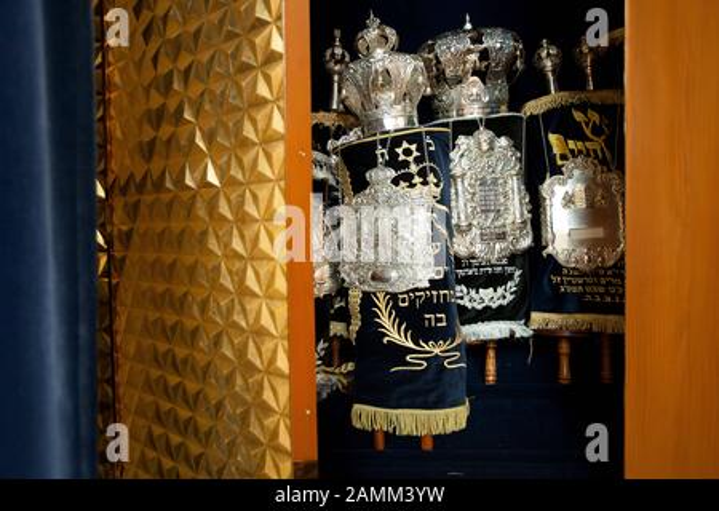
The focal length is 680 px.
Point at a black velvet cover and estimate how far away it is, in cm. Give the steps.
Position in the image: (547, 165)
Endpoints: (575, 328), (579, 95)
Size in pixels = √((579 - 575)² + (328 - 95)²) = 233 px
Physical size ≈ 66.1 cm
Depth = focal length · physical size / size in pixels = 680 · 66.1 / 233 = 192.9 cm
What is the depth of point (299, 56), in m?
1.275
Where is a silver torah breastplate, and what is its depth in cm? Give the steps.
Position in the image: (321, 229)
Endpoints: (320, 152), (323, 296)
Size in pixels = √((323 - 320)² + (296 - 152)²) = 144 px
Physical size ≈ 42.5 cm
Depth = focal length · physical size / size in pixels = 680 · 42.5 / 144 = 200.7 cm
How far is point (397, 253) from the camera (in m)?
1.820
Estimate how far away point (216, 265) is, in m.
1.412
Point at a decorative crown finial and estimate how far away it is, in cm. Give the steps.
Position in the image: (382, 80)
Endpoints: (371, 11), (390, 128)
Size in pixels = √((390 - 371)² + (128 - 11)²) = 119 px
Physical size ≈ 32.9 cm
Depth = focal length · physical size / size in pixels = 680 · 32.9 / 119 = 188.0 cm
